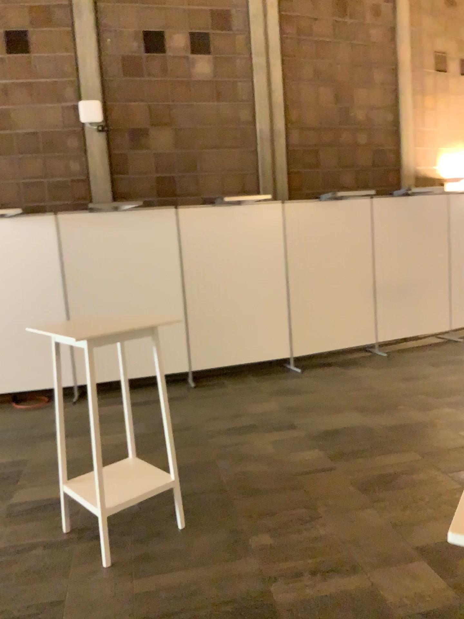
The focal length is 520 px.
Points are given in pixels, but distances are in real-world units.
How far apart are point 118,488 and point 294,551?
3.25 ft

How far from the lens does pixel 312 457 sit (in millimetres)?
3652

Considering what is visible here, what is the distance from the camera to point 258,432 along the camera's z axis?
416 centimetres

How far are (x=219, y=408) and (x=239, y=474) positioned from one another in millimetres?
1395

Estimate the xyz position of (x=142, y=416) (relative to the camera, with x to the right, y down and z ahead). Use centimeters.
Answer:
(-80, 102, 469)

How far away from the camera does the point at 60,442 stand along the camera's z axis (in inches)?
112

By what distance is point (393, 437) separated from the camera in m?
3.89

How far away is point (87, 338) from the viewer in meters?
2.65

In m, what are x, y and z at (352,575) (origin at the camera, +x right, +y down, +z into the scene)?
(0.56, 1.25, 2.39)

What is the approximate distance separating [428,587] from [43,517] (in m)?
2.11

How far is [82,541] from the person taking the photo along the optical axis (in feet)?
9.12

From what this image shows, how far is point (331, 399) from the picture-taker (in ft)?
16.0

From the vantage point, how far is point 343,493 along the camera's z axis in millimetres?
3117

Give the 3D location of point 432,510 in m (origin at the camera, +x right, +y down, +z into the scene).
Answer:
(1.11, 1.14, 2.85)

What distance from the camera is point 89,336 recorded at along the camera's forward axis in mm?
2656

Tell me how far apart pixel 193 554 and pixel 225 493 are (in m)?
0.61
